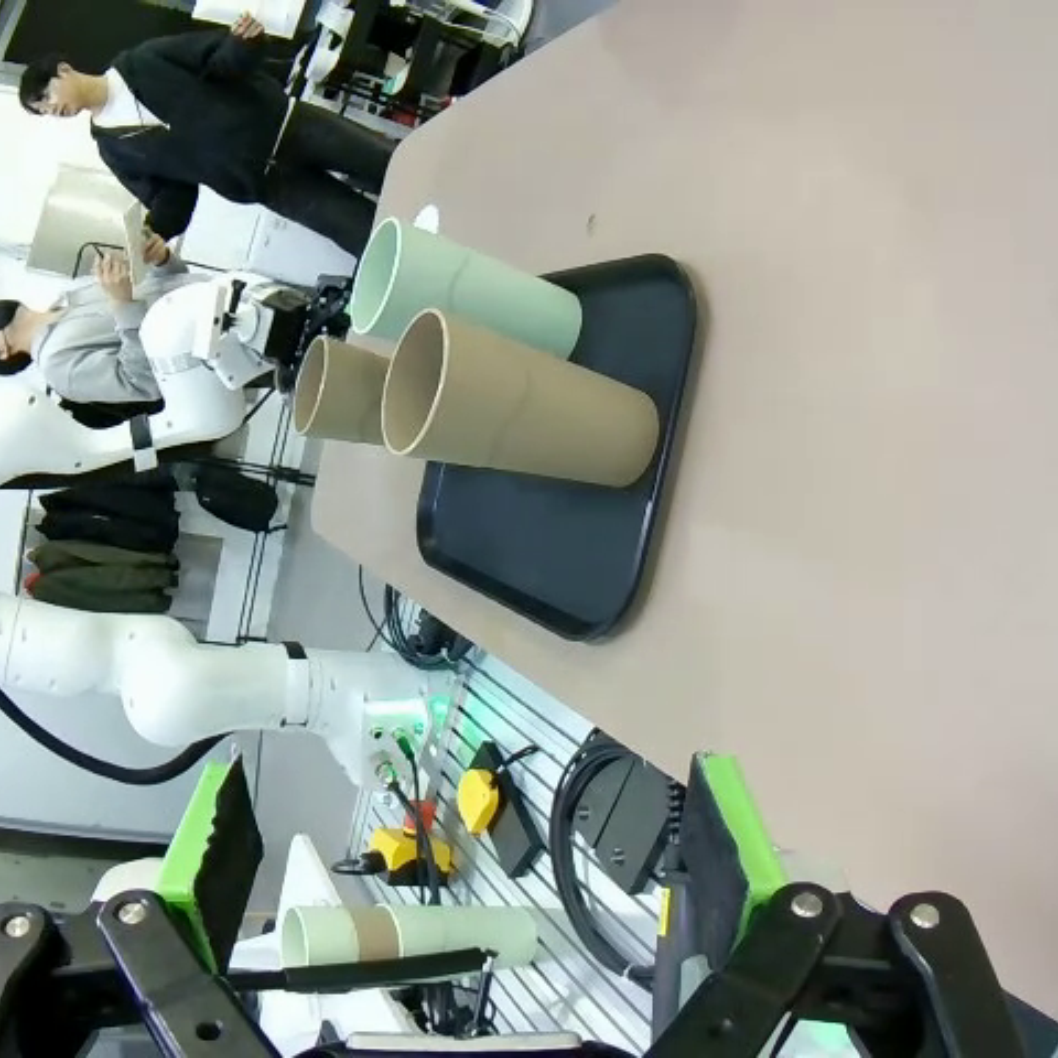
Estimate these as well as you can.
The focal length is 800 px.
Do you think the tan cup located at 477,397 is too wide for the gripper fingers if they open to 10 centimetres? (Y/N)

N

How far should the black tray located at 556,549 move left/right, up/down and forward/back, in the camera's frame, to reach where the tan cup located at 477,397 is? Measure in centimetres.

6.3 centimetres left, then 8.0 centimetres up, then 15.6 centimetres back

